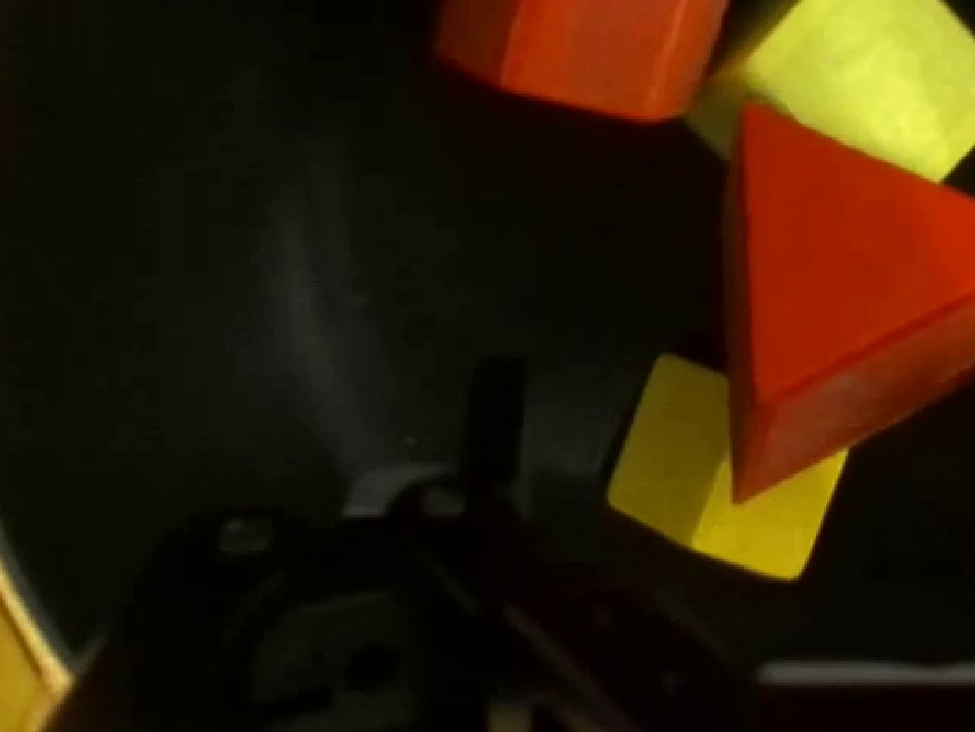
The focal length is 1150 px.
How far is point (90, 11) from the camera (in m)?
0.128
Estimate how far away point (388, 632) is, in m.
0.114
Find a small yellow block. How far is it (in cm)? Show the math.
Position in the image: (672, 473)
Edges: (628, 432), (826, 507)
Size in pixels = √((826 − 628)² + (507 − 432)²) = 212 px
Physical size ≈ 3.4 cm
Distance from the camera = focal length × physical size ÷ size in pixels = 1150 × 3.4 ÷ 212 = 18.4 cm
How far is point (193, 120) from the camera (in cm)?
15.6
